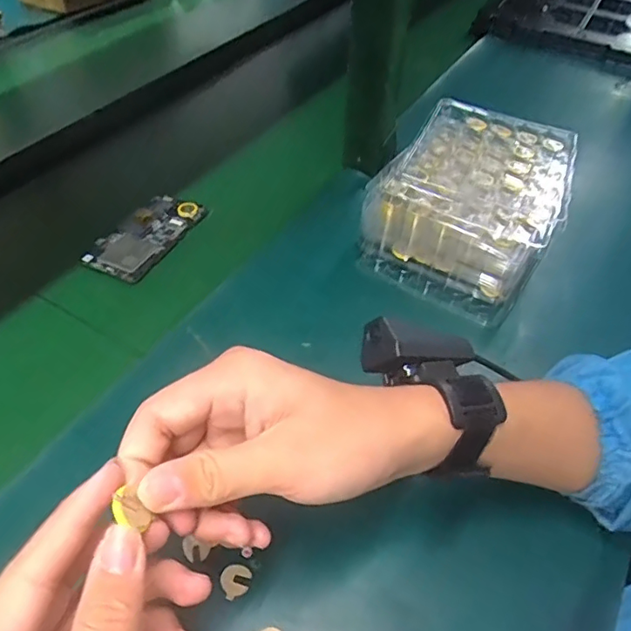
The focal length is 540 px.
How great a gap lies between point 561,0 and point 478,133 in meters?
0.635

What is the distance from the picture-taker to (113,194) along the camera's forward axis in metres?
1.093

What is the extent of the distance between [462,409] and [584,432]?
8.0 cm

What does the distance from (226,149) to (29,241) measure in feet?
1.470

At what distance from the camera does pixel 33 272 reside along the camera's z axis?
44.51 inches

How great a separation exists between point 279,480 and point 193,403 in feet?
0.172

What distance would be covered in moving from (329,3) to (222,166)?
16.88 inches

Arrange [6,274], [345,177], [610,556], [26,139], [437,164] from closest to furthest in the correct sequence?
[610,556], [437,164], [345,177], [26,139], [6,274]

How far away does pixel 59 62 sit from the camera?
0.932 meters

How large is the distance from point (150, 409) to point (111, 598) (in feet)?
0.251

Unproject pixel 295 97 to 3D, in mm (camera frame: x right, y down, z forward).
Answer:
(-33, -371, 915)

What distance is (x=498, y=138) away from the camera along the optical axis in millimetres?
532

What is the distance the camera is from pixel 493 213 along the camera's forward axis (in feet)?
1.474

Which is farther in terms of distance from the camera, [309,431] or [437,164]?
[437,164]

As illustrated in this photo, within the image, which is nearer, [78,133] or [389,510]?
[389,510]

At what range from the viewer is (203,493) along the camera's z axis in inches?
9.28

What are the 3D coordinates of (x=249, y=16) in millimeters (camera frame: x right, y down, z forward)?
(-153, -698, 1255)

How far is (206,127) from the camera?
1.014 meters

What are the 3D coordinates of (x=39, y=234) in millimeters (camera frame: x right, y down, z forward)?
(-563, -166, 1099)

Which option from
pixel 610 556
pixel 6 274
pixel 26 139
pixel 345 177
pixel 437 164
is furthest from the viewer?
pixel 6 274

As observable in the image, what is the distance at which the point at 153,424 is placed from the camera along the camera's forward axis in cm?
24.3

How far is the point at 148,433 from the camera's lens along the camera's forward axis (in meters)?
0.242

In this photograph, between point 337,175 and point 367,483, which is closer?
point 367,483
